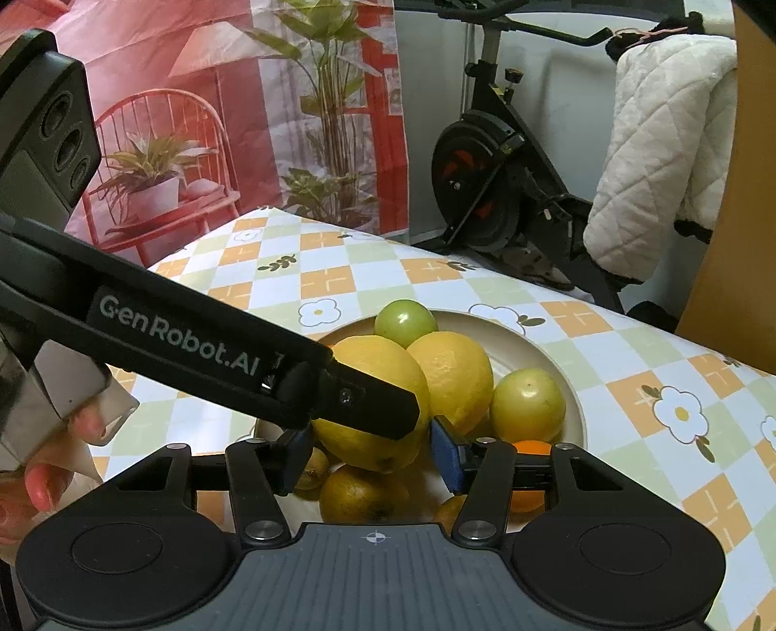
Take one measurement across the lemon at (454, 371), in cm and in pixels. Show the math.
Real span ≈ 5.4 cm
Opposite edges: (439, 331), (475, 425)
Apparent span = √((475 − 439)² + (425 − 331)²) = 101 px
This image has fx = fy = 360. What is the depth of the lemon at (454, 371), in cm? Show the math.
Distance from the camera = focal length × real span ÷ apparent span = 360 × 5.4 ÷ 101 = 19.2 cm
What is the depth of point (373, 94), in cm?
83.3
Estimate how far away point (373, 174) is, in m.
0.983
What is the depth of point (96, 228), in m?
0.702
